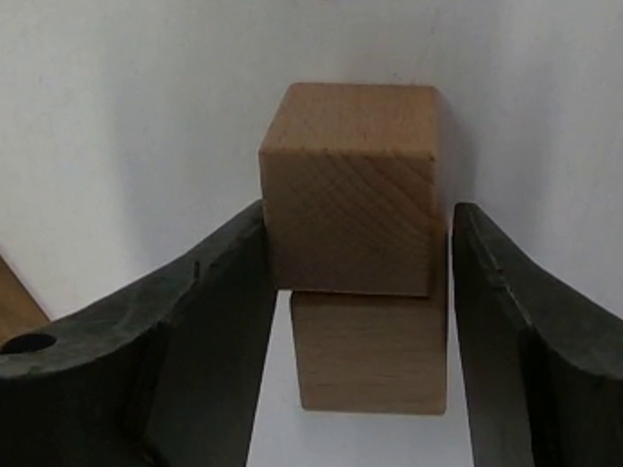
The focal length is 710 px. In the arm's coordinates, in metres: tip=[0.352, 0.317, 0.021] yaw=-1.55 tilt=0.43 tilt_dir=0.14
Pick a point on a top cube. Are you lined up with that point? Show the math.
Top cube: pixel (352, 187)
Going straight down, the gripper lands at: (364, 217)
Gap right in the picture ≈ 0.000 m
Gap up in the picture ≈ 0.020 m
Picture right, in the arm's axes = (cos(yaw), sin(yaw)) = (cos(-1.55), sin(-1.55)) = (0.021, -1.000)
Picture up, in the arm's axes = (-sin(yaw), cos(yaw)) = (1.000, 0.021)
Move = gap right × picture right + gap up × picture up = 0.000 × (0.021, -1.000) + 0.020 × (1.000, 0.021) = (0.020, 0.000) m
Goal = tip + move = (0.352, 0.317) + (0.020, 0.000) = (0.372, 0.317) m
Distance to move = √(0.020² + 0.000²) = 0.02000 m
Lined up (within 0.02 m)? 0.02000 ≥ 0.02, so no
